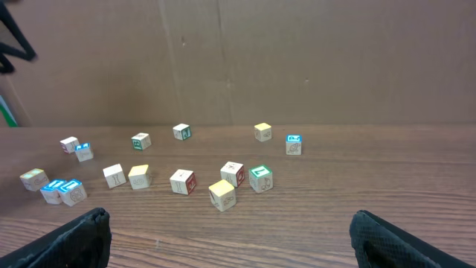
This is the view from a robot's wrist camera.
need to line the fingers up with the wooden cube @ (220, 190), which way, left or right? Left
Figure out whether the blue-faced cube @ (293, 138) lies left or right of the hand. Right
After a 10 centimetres push forward along its pointing axis, is the end effector still shy of the wooden cube @ (220, 190)? Yes or no? Yes
Check whether the pale cube @ (113, 172) sits less than 70 centimetres away from the jaw tips. Yes or no? Yes
